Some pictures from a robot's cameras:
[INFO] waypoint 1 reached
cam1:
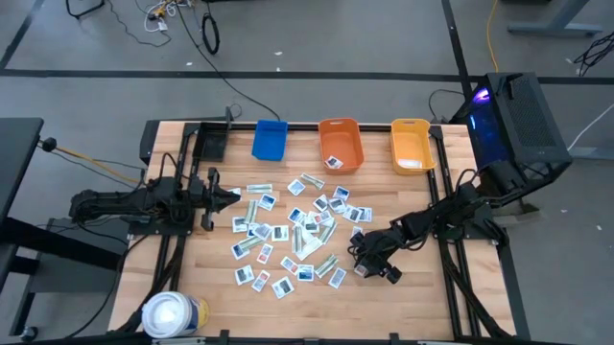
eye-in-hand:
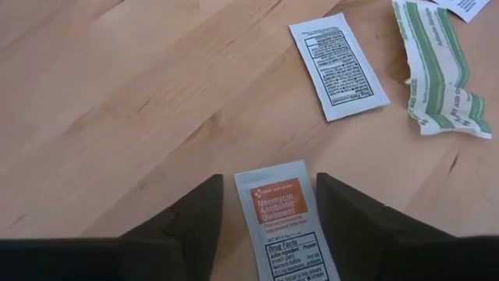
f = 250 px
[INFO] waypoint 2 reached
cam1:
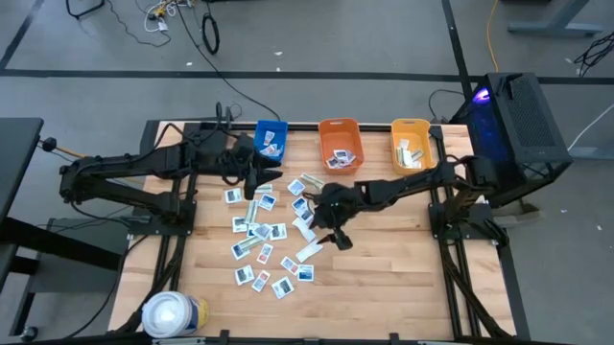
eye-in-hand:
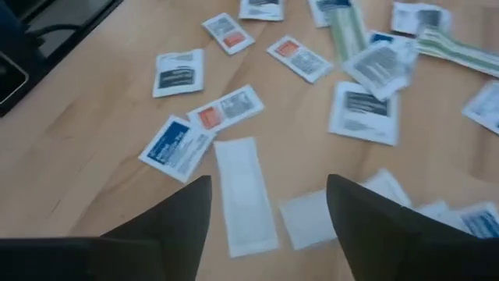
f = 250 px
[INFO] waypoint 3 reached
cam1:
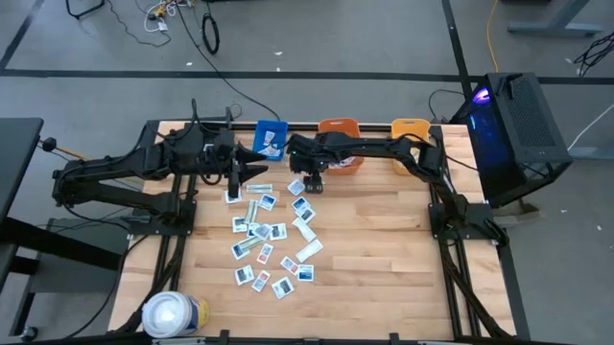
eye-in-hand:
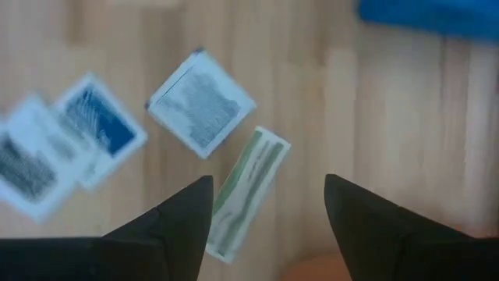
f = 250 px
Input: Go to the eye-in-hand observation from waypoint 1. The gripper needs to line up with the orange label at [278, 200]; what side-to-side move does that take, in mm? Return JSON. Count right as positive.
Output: {"right_mm": 3}
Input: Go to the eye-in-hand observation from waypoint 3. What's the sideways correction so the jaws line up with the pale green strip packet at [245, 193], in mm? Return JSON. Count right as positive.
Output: {"right_mm": -11}
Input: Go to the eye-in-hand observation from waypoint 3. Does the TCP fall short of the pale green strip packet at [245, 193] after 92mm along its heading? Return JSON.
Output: {"value": false}
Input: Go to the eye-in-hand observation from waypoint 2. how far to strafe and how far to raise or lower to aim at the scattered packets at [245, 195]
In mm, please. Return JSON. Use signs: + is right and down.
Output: {"right_mm": -12, "down_mm": 50}
